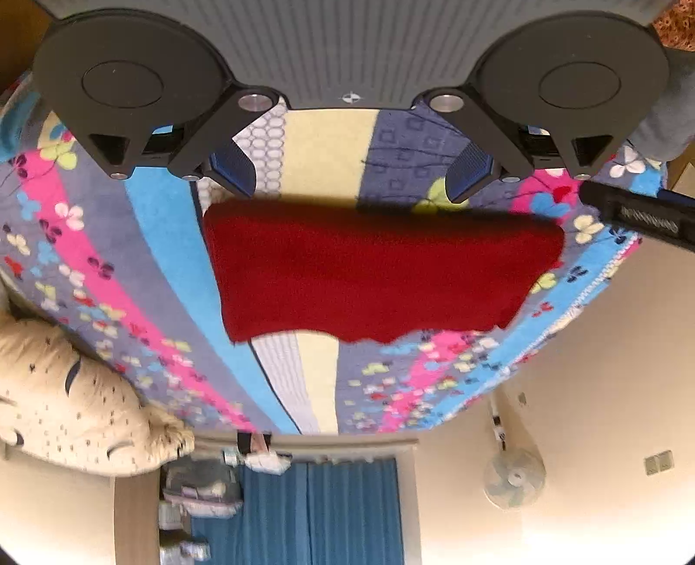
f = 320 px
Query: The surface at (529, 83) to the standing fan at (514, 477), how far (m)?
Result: about 2.30 m
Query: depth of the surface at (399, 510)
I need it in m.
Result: about 2.28 m
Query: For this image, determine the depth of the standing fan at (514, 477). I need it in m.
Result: about 1.60 m
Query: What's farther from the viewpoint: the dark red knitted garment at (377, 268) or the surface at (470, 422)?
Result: the surface at (470, 422)
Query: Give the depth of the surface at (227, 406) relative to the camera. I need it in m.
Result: about 1.23 m
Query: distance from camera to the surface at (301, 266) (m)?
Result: about 0.43 m
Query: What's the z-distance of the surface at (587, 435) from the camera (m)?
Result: about 1.30 m
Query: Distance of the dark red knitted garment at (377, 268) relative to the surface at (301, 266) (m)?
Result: about 0.10 m
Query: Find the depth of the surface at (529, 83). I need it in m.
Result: about 0.05 m
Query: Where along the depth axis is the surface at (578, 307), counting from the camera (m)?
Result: about 0.65 m
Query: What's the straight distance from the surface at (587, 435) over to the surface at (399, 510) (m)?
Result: about 1.77 m
